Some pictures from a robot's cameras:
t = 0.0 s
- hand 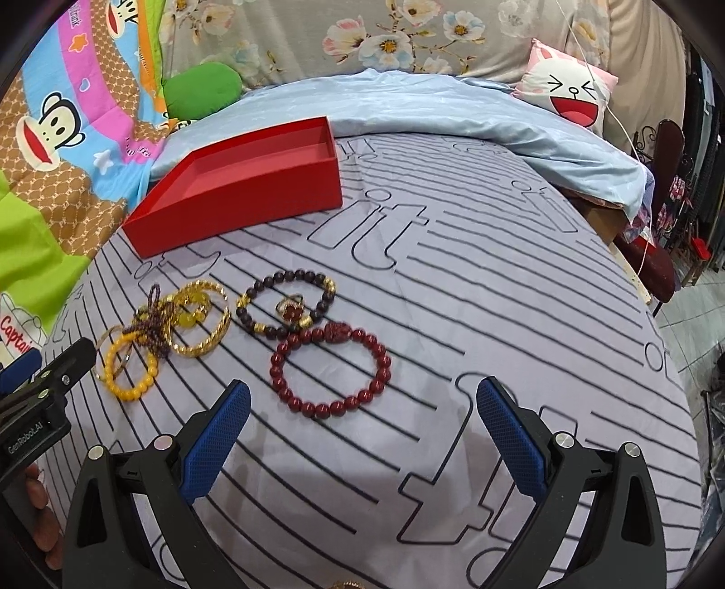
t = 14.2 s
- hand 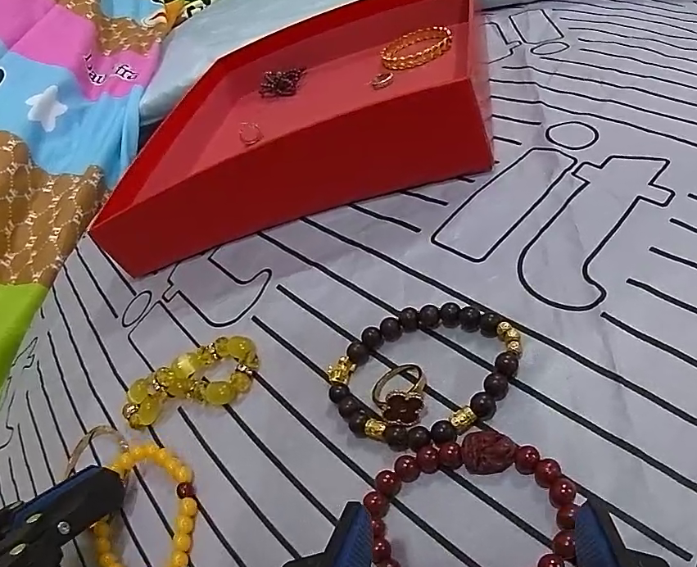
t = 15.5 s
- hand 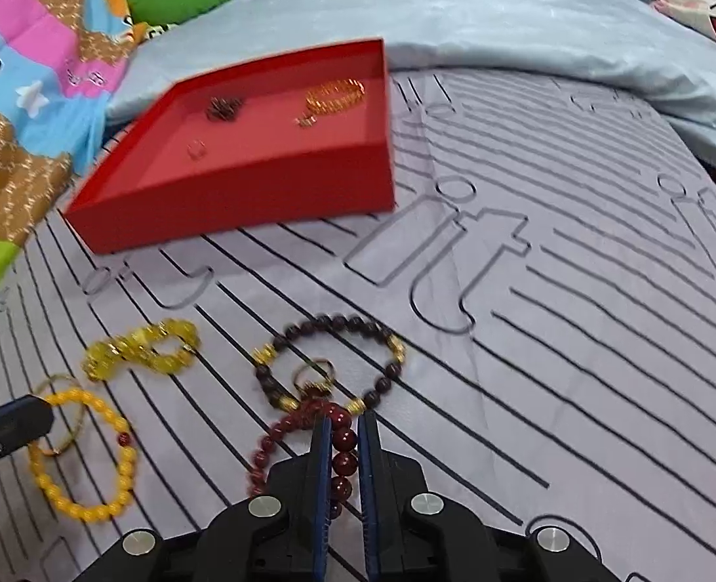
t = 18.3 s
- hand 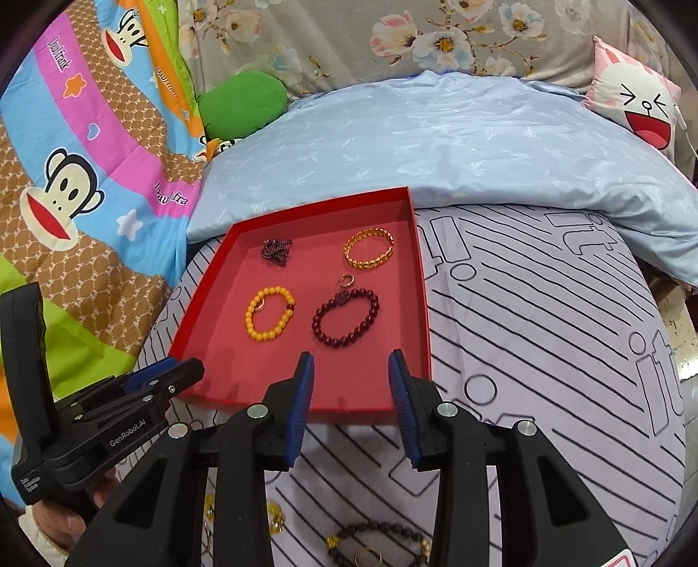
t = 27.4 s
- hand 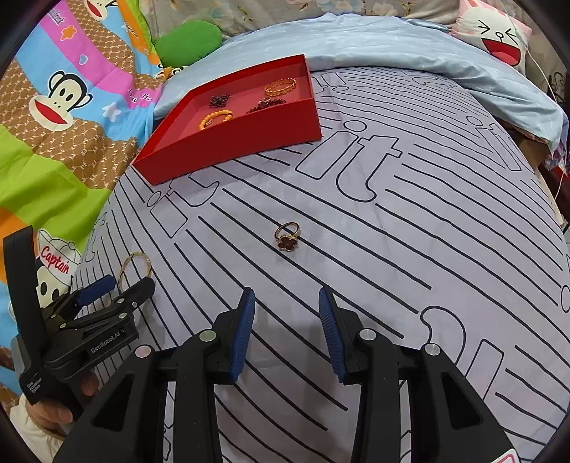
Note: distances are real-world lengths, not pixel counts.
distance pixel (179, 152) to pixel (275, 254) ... 7 inches
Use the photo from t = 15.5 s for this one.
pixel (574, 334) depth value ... 7 inches
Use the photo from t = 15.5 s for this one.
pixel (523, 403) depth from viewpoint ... 6 inches
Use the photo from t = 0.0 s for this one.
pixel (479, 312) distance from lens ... 7 inches
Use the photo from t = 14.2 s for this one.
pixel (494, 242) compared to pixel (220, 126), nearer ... pixel (494, 242)
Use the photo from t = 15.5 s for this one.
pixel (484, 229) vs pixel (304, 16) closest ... pixel (484, 229)
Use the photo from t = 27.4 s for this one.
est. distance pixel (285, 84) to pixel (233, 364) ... 16 inches
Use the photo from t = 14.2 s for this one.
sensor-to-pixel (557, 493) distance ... 5 inches
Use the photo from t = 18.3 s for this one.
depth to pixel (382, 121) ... 20 inches
